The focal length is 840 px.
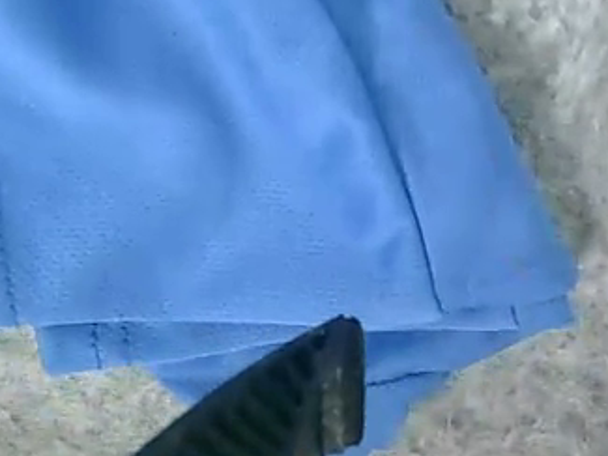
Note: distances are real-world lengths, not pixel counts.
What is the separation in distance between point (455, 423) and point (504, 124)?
0.298 ft

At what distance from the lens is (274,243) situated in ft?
0.584

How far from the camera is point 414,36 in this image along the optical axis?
0.155 meters

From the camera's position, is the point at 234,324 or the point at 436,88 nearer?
the point at 436,88

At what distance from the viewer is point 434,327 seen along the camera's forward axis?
17.8 cm

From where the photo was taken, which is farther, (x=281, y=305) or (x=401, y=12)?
(x=281, y=305)

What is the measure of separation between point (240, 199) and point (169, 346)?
0.150ft

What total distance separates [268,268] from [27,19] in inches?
2.59

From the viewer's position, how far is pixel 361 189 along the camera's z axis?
6.50 inches

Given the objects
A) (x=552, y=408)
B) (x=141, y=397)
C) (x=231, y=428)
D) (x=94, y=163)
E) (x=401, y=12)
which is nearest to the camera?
(x=231, y=428)

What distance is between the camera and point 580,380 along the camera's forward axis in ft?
0.657

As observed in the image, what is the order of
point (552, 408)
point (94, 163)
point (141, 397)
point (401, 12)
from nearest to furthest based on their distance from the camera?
point (401, 12)
point (94, 163)
point (552, 408)
point (141, 397)

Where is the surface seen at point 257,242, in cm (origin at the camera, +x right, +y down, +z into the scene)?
(-1.0, 0.3, 17.9)

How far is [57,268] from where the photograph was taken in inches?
7.46

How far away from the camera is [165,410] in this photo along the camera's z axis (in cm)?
23.2

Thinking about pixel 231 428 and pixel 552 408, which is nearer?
pixel 231 428

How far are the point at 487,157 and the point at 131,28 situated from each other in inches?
2.83

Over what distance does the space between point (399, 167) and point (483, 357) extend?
6.5 centimetres

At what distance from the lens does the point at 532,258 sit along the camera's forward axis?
0.166m

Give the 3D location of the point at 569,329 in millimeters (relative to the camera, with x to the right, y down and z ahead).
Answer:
(62, 24, 193)

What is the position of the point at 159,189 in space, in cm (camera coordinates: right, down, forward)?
(-2.9, -0.8, 17.8)

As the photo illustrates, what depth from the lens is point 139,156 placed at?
17.5cm
